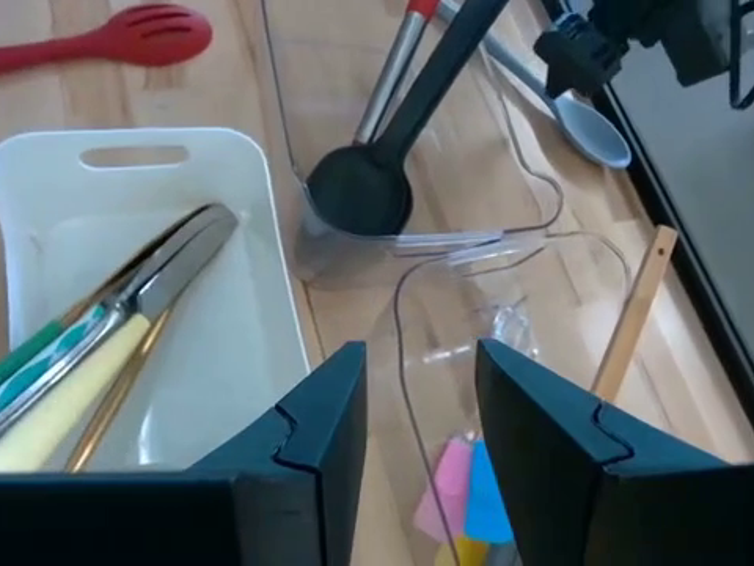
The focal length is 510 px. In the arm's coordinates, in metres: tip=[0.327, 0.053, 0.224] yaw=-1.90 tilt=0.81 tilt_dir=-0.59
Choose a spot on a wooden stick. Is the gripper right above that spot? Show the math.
Wooden stick: pixel (633, 315)
Going straight down, the gripper lands at: (300, 455)
Gap right in the image ≈ 0.195 m
Gap up in the image ≈ 0.084 m
Image right, in the arm's axes = (cos(yaw), sin(yaw)) = (cos(-1.90), sin(-1.90)) = (-0.323, -0.946)
Image up, in the arm's axes = (-sin(yaw), cos(yaw)) = (0.946, -0.323)
Move = gap right × image right + gap up × image up = 0.195 × (-0.323, -0.946) + 0.084 × (0.946, -0.323) = (0.016, -0.212) m
New position = tip + move = (0.327, 0.053) + (0.016, -0.212) = (0.343, -0.159) m
Length of the move = √(0.016² + (-0.212)²) = 0.213 m
Lined up (within 0.02 m)? 0.213 ≥ 0.02, so no
